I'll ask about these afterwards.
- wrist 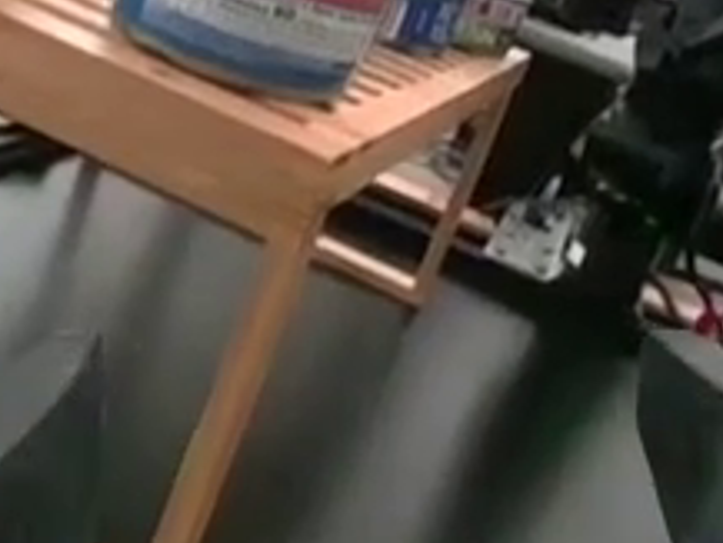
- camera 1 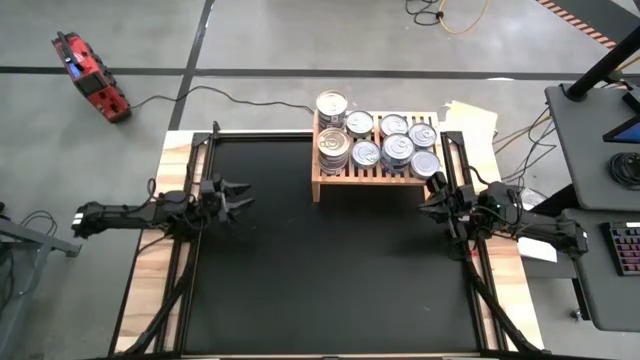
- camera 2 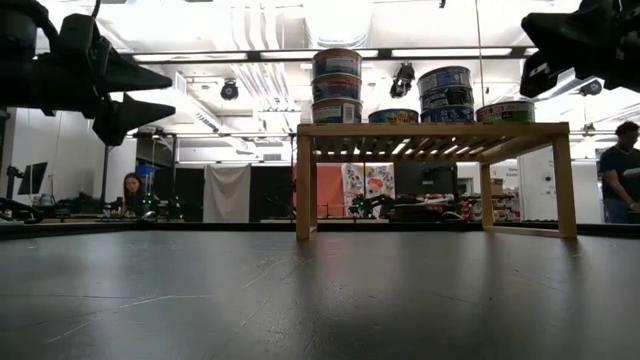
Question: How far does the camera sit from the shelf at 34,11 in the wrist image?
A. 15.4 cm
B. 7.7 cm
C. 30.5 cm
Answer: C

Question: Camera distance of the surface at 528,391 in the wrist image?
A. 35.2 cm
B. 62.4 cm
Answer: B

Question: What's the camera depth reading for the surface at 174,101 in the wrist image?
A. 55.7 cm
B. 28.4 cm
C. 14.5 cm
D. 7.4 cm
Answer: B

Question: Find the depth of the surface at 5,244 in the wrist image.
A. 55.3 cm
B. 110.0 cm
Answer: A

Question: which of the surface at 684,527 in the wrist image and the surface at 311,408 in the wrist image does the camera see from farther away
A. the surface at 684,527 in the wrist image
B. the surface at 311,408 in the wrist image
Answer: B

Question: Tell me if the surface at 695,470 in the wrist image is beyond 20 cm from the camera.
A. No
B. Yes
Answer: A

